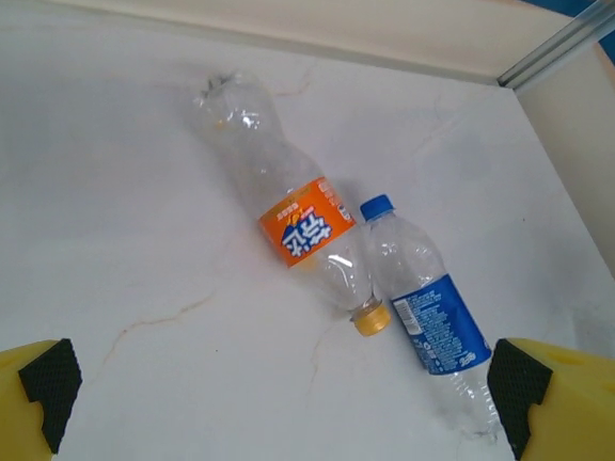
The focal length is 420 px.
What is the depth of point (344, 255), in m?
0.335
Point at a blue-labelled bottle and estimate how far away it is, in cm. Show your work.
Position in the image: (412, 276)
Opposite edges: (374, 198), (494, 439)
Apparent size = sqrt((494 - 374)**2 + (439 - 198)**2) = 269 px
Real size ~ 24.8 cm
Depth = focal length * real size / apparent size = 420 * 24.8 / 269 = 38.7 cm
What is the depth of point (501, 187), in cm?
59.2
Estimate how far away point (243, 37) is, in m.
0.491
